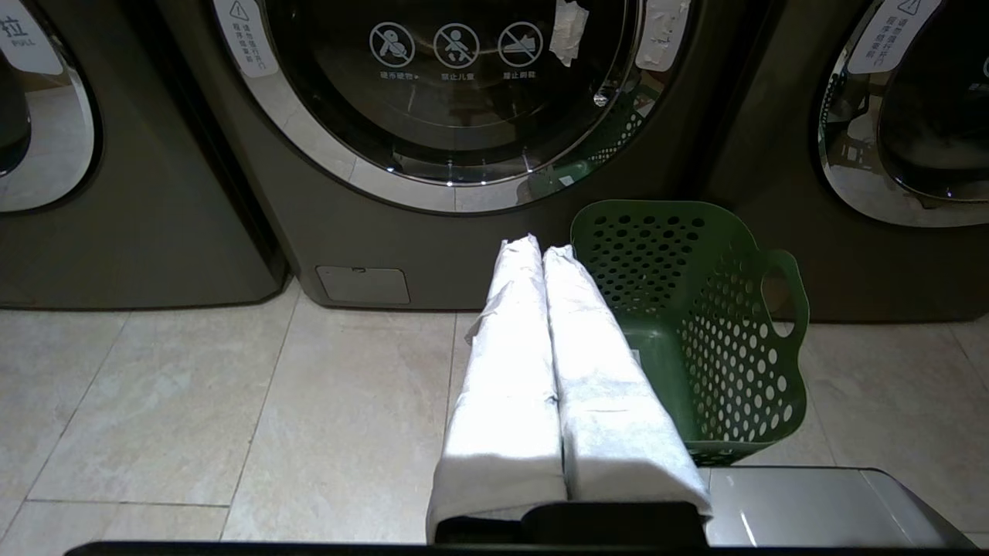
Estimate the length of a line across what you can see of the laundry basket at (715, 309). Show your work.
Real span ≈ 36.5 cm
Opposite edges: (653, 201), (788, 435)
Span in the image = √((788 - 653)² + (435 - 201)²) = 270 px
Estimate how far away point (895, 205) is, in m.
0.72
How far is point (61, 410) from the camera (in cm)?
92.5
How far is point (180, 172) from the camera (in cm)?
74.2
